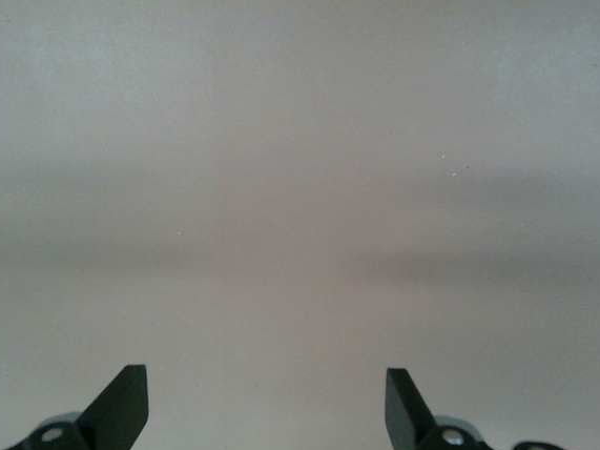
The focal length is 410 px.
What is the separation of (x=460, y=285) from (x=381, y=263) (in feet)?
0.316

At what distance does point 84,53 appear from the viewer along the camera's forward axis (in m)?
0.431

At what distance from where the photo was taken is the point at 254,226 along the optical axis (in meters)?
0.471

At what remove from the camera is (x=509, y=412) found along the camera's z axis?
0.515 meters

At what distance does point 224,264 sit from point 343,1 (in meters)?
0.311

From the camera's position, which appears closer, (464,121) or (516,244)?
(464,121)

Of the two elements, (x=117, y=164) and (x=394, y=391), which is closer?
(x=394, y=391)

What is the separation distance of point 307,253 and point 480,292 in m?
0.208

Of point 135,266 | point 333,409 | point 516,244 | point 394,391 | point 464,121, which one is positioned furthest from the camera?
point 333,409

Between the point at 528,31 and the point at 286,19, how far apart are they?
239mm

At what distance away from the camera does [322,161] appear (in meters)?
0.446

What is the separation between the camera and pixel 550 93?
0.414 m

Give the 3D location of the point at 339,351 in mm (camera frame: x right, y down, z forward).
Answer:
(50, 159, 508)

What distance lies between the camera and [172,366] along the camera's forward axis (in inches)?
20.91

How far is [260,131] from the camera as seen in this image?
0.442m

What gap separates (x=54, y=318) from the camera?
52.2 centimetres

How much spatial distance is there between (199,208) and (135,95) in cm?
14.1

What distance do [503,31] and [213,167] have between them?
329 millimetres

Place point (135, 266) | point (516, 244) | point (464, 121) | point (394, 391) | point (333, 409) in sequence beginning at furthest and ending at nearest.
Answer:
1. point (333, 409)
2. point (135, 266)
3. point (516, 244)
4. point (464, 121)
5. point (394, 391)

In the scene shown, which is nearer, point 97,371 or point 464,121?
point 464,121

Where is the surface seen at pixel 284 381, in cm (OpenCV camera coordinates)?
(-2.1, 20.3, 52.6)

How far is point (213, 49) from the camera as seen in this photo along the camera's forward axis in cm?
42.2

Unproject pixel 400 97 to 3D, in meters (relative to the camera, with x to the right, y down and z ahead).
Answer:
(0.105, -0.133, 0.424)
